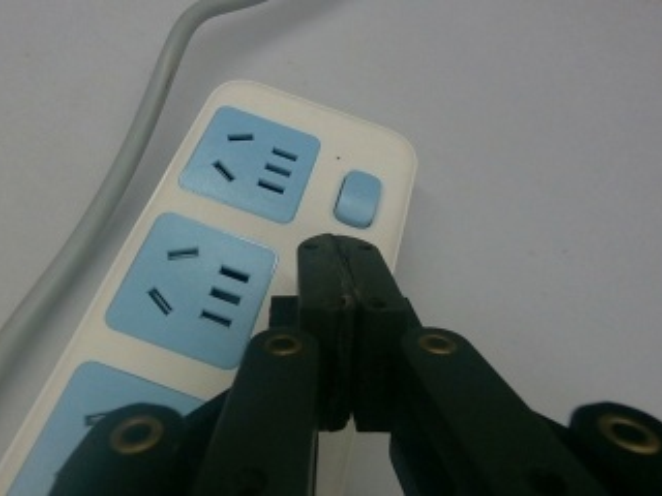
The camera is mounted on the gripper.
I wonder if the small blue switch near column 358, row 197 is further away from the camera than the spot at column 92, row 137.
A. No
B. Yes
A. No
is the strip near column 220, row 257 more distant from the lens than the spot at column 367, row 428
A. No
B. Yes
B. Yes
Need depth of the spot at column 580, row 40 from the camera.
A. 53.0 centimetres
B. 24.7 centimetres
B. 24.7 centimetres
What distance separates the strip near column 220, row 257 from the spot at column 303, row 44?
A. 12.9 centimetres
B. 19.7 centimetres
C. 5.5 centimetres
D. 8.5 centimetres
A. 12.9 centimetres
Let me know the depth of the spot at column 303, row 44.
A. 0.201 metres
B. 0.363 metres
A. 0.201 metres
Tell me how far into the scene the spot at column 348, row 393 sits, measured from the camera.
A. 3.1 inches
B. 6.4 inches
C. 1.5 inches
A. 3.1 inches
